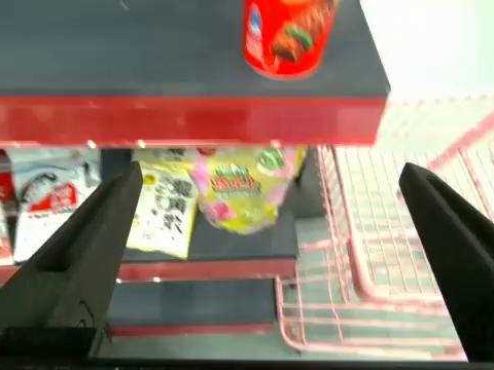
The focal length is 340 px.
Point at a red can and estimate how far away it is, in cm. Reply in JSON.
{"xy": [287, 24], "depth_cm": 22.2}
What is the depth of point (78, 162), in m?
0.647
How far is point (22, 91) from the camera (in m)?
0.245
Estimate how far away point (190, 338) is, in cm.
102.3
